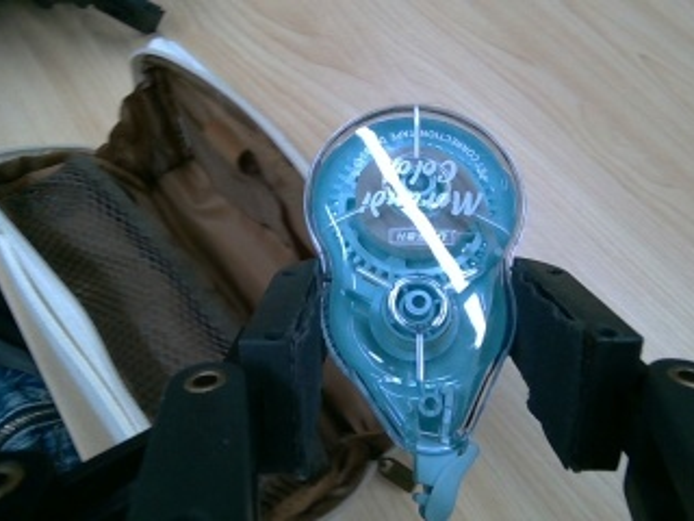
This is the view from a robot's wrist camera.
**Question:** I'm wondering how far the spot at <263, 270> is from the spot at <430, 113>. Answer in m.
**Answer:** 0.184

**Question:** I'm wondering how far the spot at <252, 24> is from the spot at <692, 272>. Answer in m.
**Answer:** 0.331

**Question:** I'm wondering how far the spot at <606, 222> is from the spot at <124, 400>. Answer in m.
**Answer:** 0.259

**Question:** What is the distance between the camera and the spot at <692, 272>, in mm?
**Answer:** 251

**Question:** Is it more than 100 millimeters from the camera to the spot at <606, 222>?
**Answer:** yep

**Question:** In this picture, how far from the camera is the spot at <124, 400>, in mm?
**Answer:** 172

